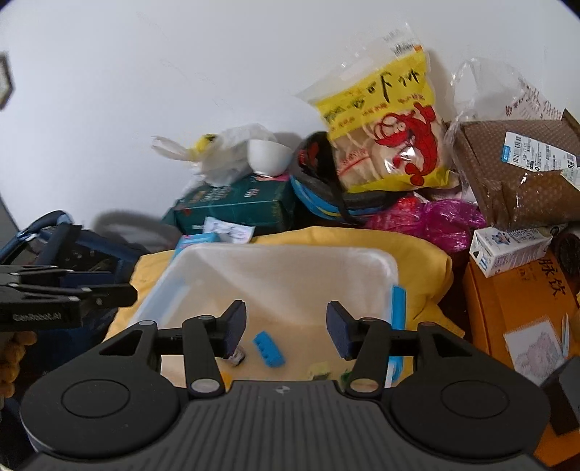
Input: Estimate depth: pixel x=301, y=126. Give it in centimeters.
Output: The range from the camera to pixel x=301, y=126 is 57.7 centimetres.
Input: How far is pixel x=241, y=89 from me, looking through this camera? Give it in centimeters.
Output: Along the camera's viewing axis, pixel x=241, y=89 is 54.0 centimetres out.
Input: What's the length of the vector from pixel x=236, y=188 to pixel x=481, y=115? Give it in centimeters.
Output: The distance separating pixel x=236, y=188 and pixel x=481, y=115 is roughly 50.7 centimetres.
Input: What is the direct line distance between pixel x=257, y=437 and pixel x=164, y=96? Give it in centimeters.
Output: Measured in 3D, the distance from pixel x=257, y=437 to pixel x=164, y=96 is 75.6 centimetres.
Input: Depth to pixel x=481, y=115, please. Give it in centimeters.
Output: Pixel x=481, y=115 appears at a camera distance of 32.8 centimetres.
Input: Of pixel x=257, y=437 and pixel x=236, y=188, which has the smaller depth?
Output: Of pixel x=257, y=437 and pixel x=236, y=188, the shallower in depth is pixel x=257, y=437.
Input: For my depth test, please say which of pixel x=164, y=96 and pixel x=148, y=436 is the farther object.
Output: Looking at pixel x=164, y=96 and pixel x=148, y=436, the one further back is pixel x=164, y=96.
